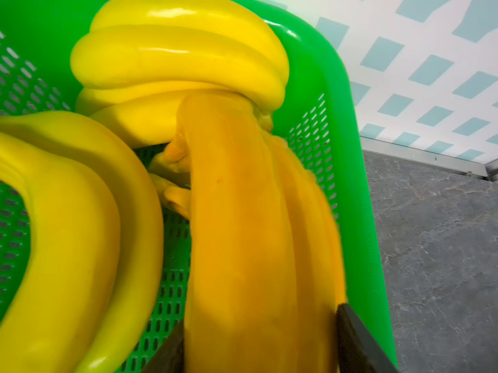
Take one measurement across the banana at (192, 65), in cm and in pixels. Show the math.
True span ~ 13.9 cm
Opposite edges: (72, 49), (279, 77)
Span in pixels = sqrt((279 - 72)**2 + (77 - 49)**2) = 209 px
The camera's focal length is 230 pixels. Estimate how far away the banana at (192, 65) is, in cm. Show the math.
Depth = focal length * true span / span in pixels = 230 * 13.9 / 209 = 15.3 cm
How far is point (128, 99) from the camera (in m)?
0.165
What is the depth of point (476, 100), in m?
0.283
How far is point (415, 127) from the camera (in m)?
0.332
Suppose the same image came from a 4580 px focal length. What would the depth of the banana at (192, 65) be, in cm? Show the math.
Depth = focal length * true span / span in pixels = 4580 * 13.9 / 209 = 304.6 cm
